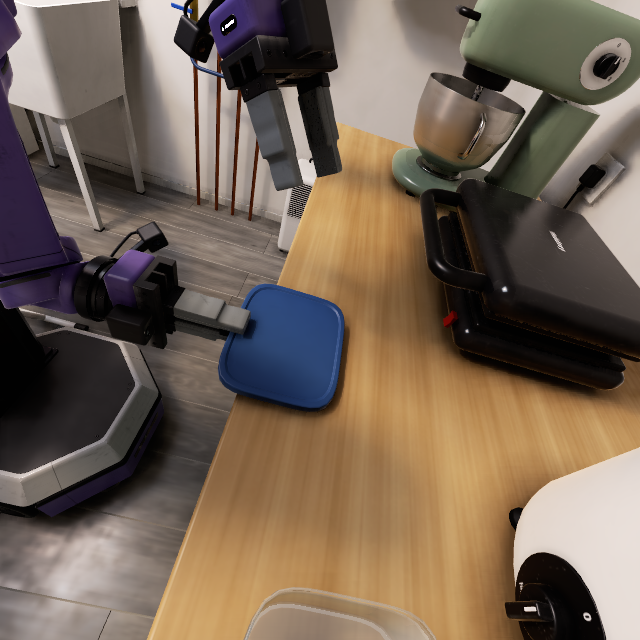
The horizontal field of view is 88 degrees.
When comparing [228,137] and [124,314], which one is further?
[228,137]

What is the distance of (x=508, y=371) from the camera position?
1.434 ft

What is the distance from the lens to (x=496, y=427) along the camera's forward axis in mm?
373

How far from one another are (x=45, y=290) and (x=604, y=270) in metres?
0.644

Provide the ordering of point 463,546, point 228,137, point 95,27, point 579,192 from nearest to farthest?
1. point 463,546
2. point 579,192
3. point 95,27
4. point 228,137

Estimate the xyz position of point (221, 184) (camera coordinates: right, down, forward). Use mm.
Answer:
(-594, -818, 1998)

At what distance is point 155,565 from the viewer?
906 mm

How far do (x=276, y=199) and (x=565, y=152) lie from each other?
1.603 m

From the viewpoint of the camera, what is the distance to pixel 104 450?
853 mm

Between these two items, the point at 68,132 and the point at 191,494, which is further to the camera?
the point at 68,132

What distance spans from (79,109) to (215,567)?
1.742 m

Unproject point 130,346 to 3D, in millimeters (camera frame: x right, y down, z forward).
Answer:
(-612, 86, 1069)

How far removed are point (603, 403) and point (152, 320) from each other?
1.873ft

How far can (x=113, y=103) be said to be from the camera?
175.8cm

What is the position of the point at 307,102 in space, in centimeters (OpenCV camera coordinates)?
(-1.2, -20.7, 31.6)

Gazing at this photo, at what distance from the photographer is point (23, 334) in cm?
83.6

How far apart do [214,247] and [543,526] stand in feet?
5.933

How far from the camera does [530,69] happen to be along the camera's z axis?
0.570 metres

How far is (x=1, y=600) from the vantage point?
2.613 feet

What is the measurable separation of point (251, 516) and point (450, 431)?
0.717ft

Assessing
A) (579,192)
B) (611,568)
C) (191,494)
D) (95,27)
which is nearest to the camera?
(611,568)

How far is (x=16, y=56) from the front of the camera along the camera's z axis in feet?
3.724

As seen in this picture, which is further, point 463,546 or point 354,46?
point 354,46
